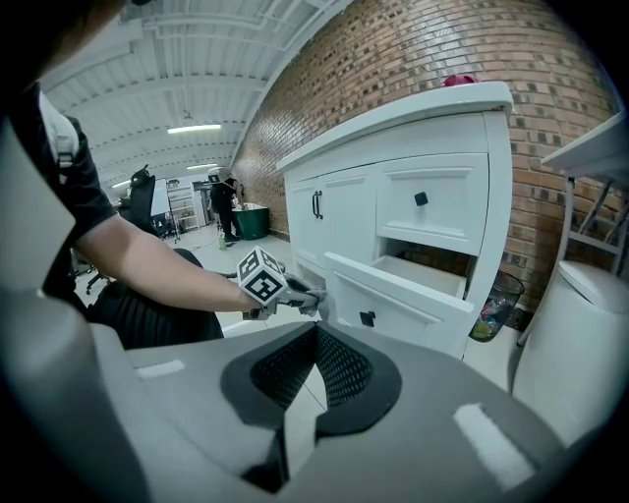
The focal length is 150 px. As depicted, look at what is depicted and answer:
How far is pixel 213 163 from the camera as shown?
16.540 feet

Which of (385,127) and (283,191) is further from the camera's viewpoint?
(283,191)

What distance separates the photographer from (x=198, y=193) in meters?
4.798

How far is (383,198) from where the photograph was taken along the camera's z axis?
0.407 meters

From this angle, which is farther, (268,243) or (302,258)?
(268,243)

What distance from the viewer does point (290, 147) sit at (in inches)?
63.36

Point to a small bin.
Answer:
[491, 306]

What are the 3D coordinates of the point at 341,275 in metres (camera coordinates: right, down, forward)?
(0.052, 0.053, 0.314)

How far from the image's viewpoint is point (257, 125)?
236.3cm

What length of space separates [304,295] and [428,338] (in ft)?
0.861

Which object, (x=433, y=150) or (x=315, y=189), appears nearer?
(x=433, y=150)

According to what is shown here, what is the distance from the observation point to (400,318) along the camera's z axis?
0.731ft

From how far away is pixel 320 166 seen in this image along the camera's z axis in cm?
59.1

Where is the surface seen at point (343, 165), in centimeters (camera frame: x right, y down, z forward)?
(9.6, -31.3, 49.5)

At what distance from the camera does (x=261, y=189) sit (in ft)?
9.043

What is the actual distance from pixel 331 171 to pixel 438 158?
0.387 meters

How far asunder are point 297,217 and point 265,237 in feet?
6.502

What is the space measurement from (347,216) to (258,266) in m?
0.401
